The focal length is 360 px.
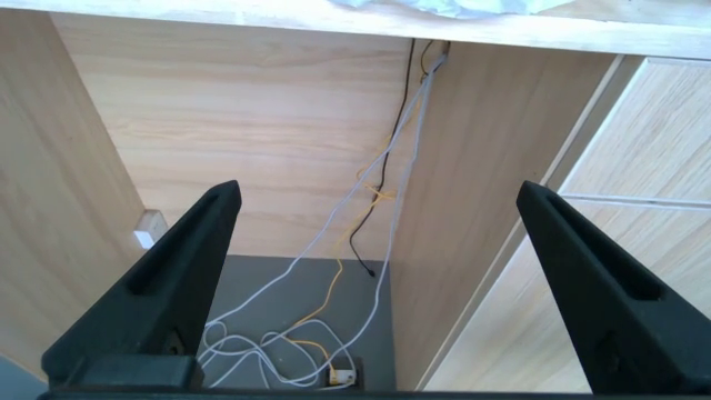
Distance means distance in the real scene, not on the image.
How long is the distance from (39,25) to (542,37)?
0.840 m

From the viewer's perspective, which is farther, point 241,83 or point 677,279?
point 241,83

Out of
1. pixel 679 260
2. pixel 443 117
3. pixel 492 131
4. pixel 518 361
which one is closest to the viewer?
pixel 679 260

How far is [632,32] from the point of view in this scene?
0.209m

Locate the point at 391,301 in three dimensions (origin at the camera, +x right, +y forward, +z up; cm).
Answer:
(10.5, 109.4, -26.6)

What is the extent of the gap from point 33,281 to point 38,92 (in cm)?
33.7

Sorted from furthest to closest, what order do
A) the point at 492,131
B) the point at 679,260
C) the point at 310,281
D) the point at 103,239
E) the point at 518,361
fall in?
1. the point at 310,281
2. the point at 103,239
3. the point at 518,361
4. the point at 492,131
5. the point at 679,260

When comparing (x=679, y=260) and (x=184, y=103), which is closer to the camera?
(x=679, y=260)

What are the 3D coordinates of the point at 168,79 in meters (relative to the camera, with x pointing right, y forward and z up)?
(-0.383, 0.769, 0.268)

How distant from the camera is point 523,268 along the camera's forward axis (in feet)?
1.326

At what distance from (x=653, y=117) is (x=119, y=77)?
879 mm

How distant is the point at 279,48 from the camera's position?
718mm

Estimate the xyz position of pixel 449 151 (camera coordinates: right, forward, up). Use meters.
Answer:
(0.155, 0.623, 0.096)

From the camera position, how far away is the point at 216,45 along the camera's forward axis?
0.717m

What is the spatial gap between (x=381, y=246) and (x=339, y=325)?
258mm

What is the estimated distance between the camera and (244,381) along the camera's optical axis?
0.959 metres

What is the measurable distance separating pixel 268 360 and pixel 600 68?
3.146 feet

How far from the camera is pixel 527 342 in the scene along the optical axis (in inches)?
21.09

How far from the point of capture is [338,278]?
1143 millimetres

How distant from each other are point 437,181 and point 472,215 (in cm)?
18.0

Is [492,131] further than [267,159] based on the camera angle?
No

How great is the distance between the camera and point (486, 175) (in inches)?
18.60

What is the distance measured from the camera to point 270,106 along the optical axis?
80.6 cm
